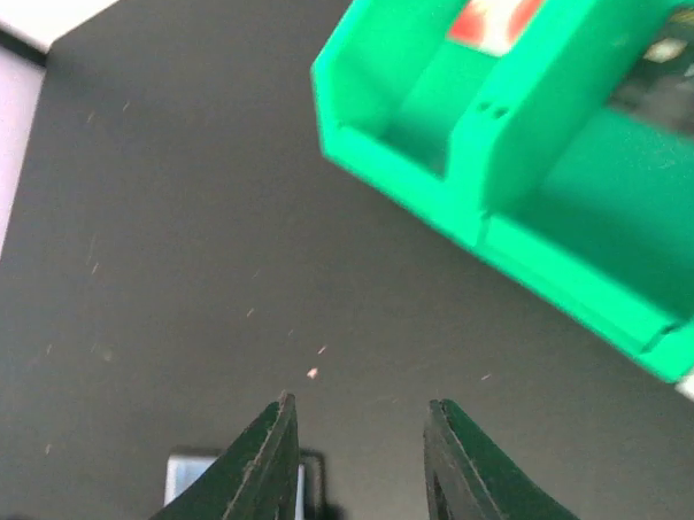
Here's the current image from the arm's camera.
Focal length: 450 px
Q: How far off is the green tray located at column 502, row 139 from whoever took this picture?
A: Around 8.0 inches.
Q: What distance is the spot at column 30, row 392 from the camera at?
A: Around 21.0 inches.
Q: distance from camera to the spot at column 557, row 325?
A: Around 9.5 inches.
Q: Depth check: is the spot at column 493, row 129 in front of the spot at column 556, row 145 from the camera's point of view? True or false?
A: True.
